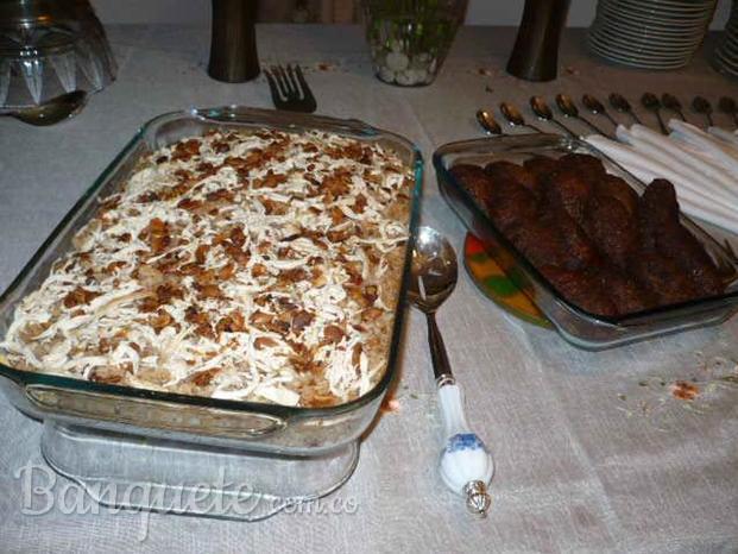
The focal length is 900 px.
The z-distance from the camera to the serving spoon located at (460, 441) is 61 cm.
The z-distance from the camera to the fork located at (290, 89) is 101 cm.
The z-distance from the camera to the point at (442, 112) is 103 cm.
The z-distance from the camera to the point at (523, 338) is 72 cm.
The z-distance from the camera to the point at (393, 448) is 63 cm.
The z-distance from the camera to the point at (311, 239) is 67 cm.
